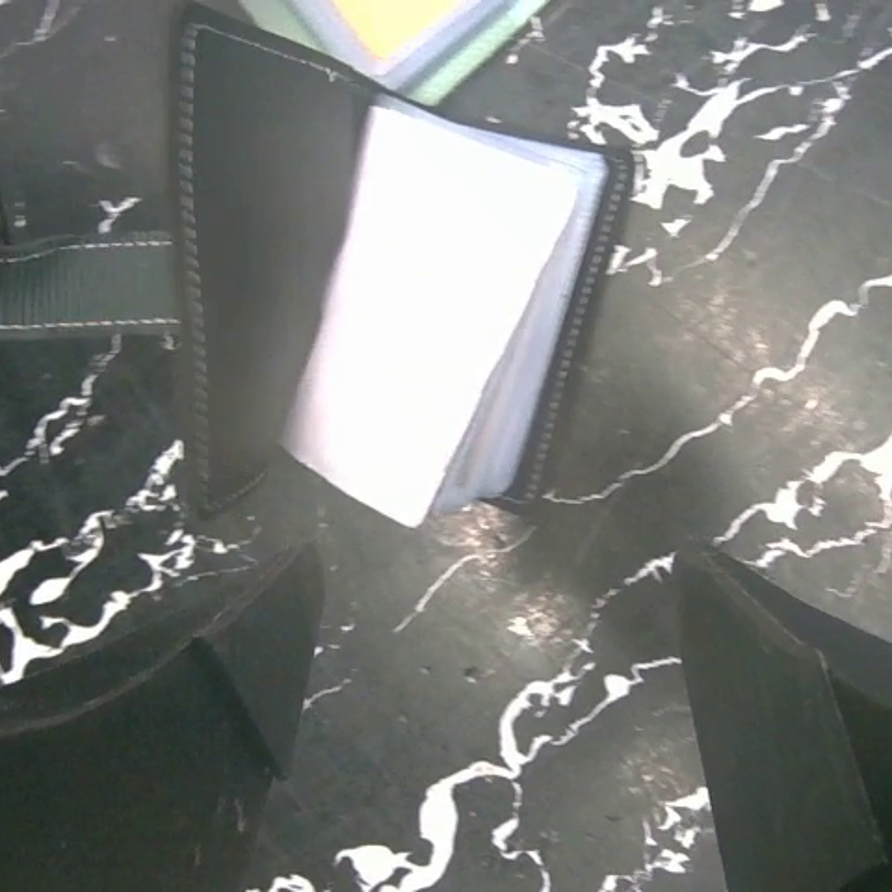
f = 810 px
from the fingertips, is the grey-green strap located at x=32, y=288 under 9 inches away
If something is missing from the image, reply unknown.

yes

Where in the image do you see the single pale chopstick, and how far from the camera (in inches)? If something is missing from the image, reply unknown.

unknown

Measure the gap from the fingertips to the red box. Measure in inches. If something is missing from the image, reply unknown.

unknown

